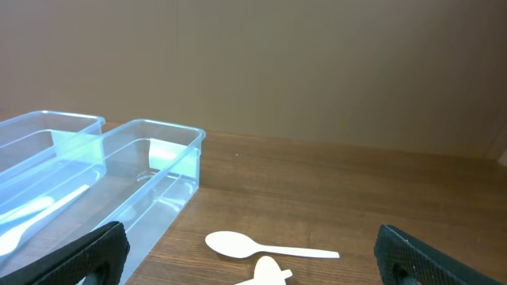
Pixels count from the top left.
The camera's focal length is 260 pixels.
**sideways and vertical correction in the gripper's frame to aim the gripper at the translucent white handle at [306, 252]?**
6.9 cm right and 19.0 cm down

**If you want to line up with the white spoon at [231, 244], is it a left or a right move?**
left

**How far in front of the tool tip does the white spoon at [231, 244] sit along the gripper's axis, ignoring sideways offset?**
roughly 15.9 cm

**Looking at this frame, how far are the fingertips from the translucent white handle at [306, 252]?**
roughly 26.0 cm

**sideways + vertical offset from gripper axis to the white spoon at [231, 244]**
2.5 cm left and 17.1 cm down

